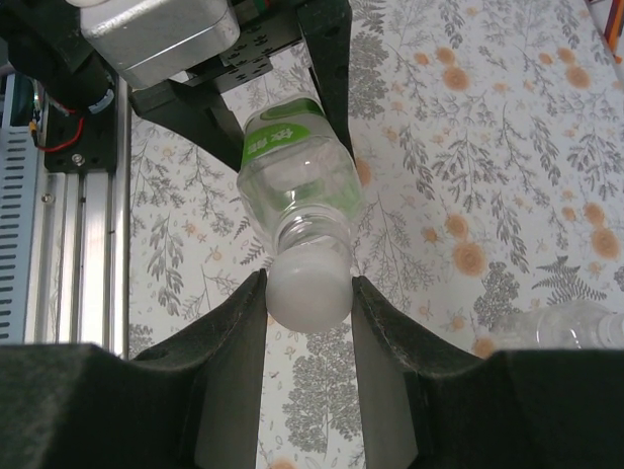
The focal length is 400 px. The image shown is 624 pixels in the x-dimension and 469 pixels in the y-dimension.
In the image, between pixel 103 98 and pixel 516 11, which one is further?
pixel 516 11

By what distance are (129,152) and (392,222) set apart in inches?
12.36

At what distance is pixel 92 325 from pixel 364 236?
0.973 feet

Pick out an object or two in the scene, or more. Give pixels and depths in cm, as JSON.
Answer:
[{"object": "white cap", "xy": [308, 286], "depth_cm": 14.0}, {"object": "aluminium rail", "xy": [30, 215], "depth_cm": 41.2}]

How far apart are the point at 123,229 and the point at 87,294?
0.07 m

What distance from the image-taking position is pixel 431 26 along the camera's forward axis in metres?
0.58

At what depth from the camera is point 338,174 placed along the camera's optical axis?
18.8cm

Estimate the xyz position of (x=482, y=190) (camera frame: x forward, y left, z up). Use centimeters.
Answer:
(50.2, -21.7, 5.5)

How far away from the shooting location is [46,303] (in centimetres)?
38.7

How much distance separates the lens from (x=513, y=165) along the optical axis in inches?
20.53

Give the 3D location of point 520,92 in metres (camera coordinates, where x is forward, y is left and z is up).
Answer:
(0.564, -0.299, 0.203)

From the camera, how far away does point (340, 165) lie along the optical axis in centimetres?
18.9

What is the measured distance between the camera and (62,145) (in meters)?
0.42

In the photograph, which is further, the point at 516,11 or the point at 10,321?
the point at 516,11

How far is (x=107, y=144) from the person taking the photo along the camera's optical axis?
0.44m

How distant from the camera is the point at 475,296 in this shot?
45.5 cm

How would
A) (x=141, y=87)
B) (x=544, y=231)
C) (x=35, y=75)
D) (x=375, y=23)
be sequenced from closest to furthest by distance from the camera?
(x=141, y=87) → (x=35, y=75) → (x=544, y=231) → (x=375, y=23)

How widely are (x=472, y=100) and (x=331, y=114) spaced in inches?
15.89
